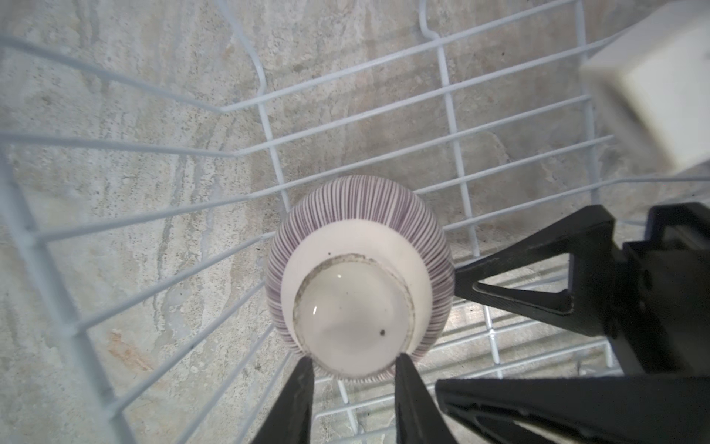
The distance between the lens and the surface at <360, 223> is 0.107 meters.
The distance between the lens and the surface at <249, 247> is 0.185 meters.
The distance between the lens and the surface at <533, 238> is 0.128 meters.
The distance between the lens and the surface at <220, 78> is 0.167 meters.
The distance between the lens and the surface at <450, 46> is 0.166 meters.
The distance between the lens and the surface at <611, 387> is 0.068 meters.
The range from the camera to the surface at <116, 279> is 0.187 meters.
